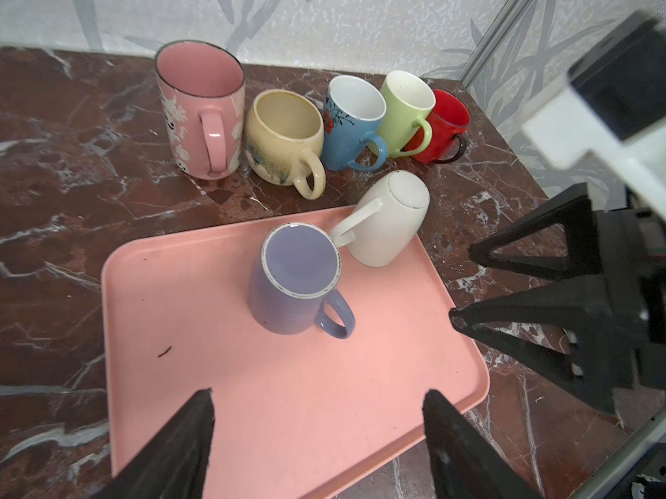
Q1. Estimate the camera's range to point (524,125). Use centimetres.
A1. Roughly 12.6 centimetres

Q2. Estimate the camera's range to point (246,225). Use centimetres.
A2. Roughly 33.5 centimetres

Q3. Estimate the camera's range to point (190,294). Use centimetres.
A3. Roughly 28.8 centimetres

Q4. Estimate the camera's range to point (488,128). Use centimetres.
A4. Roughly 66.8 centimetres

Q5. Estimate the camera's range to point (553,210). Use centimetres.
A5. Roughly 18.5 centimetres

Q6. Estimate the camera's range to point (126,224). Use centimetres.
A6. Roughly 30.2 centimetres

